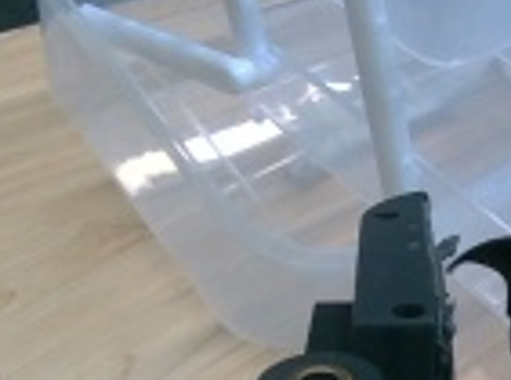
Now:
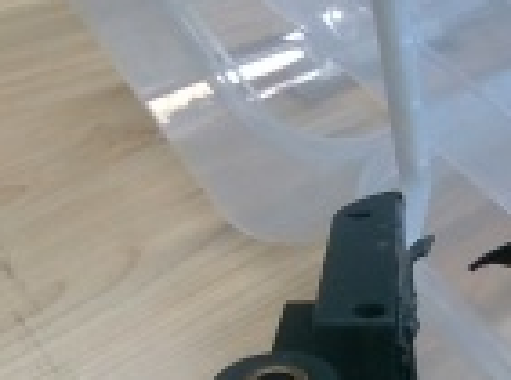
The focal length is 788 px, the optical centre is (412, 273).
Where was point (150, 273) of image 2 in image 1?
out of view
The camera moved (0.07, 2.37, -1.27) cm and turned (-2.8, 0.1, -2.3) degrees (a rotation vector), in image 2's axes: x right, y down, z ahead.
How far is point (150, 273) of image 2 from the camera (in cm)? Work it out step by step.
Same point in image 1: out of view, so can't triangulate
Depth ~ 33.1 cm
